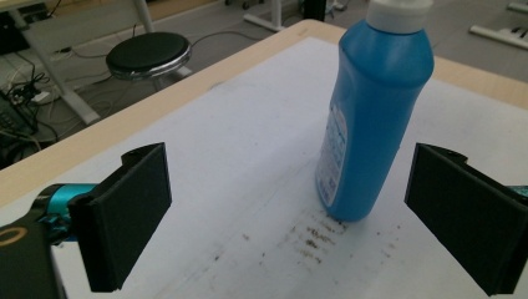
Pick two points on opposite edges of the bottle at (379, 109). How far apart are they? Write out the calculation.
Actual span ~ 6.1 cm
Endpoints: (331, 100), (410, 115)
Apparent span = sqrt((410 - 331)**2 + (115 - 100)**2) = 80 px
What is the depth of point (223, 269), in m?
0.231
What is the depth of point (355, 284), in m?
0.219
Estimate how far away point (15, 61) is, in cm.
164.5
